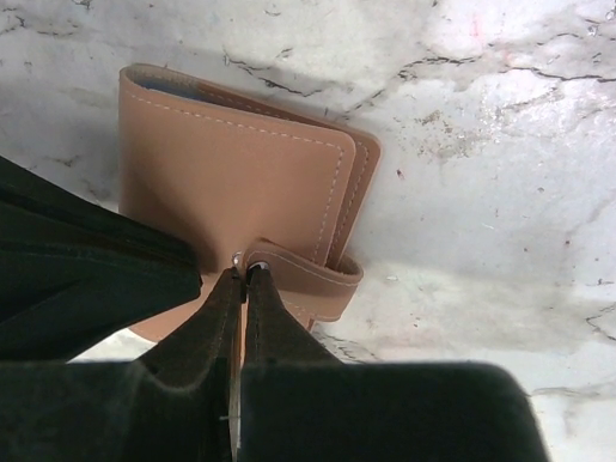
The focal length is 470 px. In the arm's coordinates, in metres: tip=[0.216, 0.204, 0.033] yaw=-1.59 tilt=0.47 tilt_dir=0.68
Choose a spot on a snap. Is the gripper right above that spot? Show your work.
Snap: at (239, 261)
Spot straight below the gripper: (272, 243)
Gap right in the image ~ -0.006 m
Gap up in the image ~ 0.004 m
Image right, in the arm's axes = (cos(yaw), sin(yaw)) = (cos(-1.59), sin(-1.59)) = (-0.019, -1.000)
Image up, in the arm's axes = (-sin(yaw), cos(yaw)) = (1.000, -0.019)
Move = gap right * image right + gap up * image up = -0.006 * (-0.019, -1.000) + 0.004 * (1.000, -0.019) = (0.004, 0.006) m
Target = tip + move = (0.216, 0.204) + (0.004, 0.006) = (0.220, 0.210) m
Distance to move = sqrt(0.004**2 + 0.006**2) = 0.007 m
Lined up (within 0.02 m)? 0.007 < 0.02, so yes
